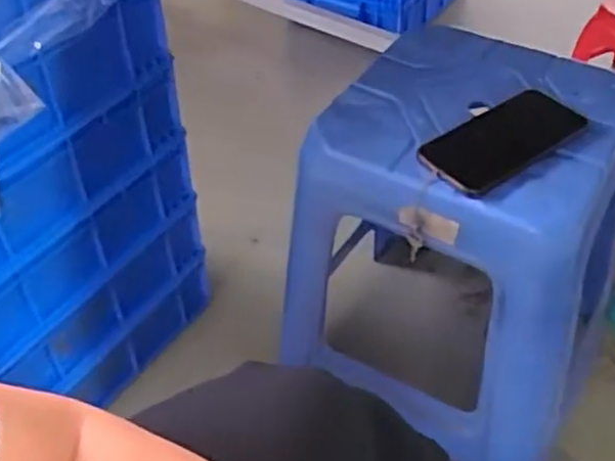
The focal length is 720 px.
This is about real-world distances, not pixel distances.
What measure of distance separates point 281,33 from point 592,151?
1018 millimetres

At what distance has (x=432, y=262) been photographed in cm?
112.8

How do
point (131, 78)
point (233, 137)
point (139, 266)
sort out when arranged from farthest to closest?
point (233, 137) → point (139, 266) → point (131, 78)

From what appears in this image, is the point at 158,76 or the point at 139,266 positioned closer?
the point at 158,76

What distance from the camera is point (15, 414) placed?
13.51 inches

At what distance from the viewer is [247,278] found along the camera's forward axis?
47.66 inches

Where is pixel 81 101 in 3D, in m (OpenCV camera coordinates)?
(-0.222, -0.129, 0.731)

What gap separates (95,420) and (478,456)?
542mm

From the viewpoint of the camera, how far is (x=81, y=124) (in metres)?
0.749

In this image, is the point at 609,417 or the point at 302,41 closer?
the point at 609,417

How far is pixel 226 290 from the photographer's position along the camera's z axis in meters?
1.218

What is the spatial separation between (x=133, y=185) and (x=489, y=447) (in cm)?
49.5

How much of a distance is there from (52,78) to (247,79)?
1027mm

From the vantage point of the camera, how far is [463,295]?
1114mm

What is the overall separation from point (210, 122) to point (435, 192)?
48.11 inches

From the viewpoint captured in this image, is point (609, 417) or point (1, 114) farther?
point (609, 417)

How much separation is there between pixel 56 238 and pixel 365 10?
3.107 ft

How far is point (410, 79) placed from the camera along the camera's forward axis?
765 mm

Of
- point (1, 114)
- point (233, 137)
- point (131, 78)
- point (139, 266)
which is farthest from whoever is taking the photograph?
point (233, 137)

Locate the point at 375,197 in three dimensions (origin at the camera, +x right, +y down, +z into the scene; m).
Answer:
(0.064, -0.031, 0.675)

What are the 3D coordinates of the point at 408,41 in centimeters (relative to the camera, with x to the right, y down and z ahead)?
(11.6, -21.6, 80.2)

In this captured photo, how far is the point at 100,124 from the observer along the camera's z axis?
0.774 metres

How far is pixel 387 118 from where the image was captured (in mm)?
708
